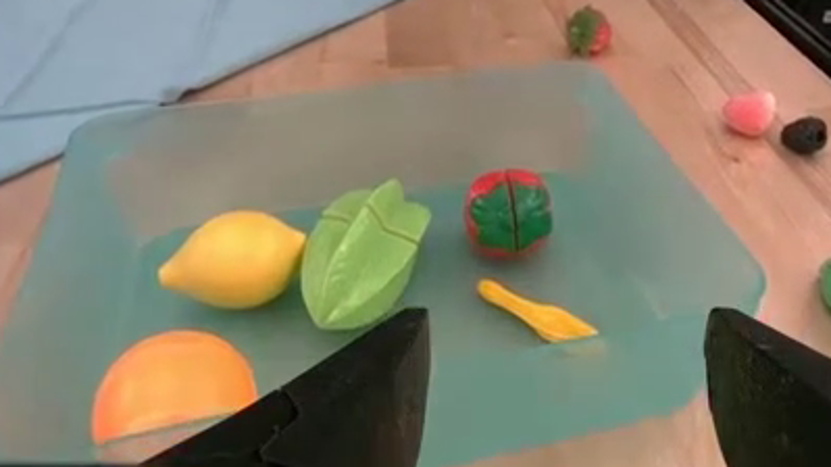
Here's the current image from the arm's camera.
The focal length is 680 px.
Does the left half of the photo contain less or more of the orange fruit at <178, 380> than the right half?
more

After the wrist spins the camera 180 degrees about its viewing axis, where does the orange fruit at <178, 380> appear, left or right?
right

